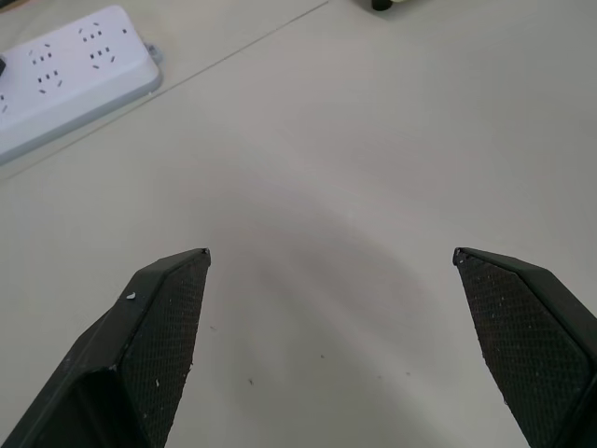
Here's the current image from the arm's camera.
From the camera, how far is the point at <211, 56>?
around 303 millimeters

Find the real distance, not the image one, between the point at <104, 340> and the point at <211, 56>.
around 293 millimeters

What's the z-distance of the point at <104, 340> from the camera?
around 61 millimeters

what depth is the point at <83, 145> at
around 279 millimeters

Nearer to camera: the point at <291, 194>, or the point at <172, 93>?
the point at <291, 194>

